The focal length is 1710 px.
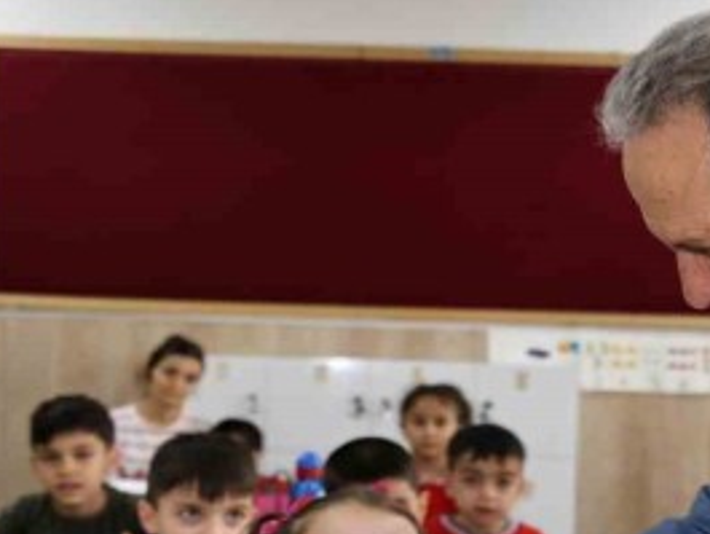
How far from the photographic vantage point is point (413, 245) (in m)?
7.27

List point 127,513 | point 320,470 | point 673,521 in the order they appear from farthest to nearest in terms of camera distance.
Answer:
point 320,470, point 127,513, point 673,521

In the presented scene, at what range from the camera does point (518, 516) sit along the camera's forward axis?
6635mm

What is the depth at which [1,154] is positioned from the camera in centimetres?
727

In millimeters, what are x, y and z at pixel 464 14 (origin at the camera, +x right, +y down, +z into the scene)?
(466, -1059, 7300)

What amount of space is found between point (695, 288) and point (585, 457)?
5753 millimetres

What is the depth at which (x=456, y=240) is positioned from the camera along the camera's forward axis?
23.8 ft

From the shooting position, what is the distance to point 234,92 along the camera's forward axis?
727cm

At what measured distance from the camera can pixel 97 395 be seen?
707 cm

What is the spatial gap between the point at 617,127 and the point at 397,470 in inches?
102

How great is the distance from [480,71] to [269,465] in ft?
6.20

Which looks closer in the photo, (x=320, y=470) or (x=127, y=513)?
(x=127, y=513)

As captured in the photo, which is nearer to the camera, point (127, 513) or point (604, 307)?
point (127, 513)

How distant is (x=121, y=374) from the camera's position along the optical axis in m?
7.14

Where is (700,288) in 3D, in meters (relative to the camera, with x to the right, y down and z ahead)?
(0.30, 0.02, 1.50)

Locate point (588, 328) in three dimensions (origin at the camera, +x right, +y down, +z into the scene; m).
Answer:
(0.99, 0.26, 7.21)

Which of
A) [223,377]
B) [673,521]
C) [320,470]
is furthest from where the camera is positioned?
[223,377]

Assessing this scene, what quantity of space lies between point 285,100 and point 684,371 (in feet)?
6.67

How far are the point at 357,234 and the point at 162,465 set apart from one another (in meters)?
4.13

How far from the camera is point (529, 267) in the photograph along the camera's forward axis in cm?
725

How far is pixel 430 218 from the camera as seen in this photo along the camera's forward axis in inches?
286

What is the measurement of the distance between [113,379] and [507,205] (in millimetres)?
1808
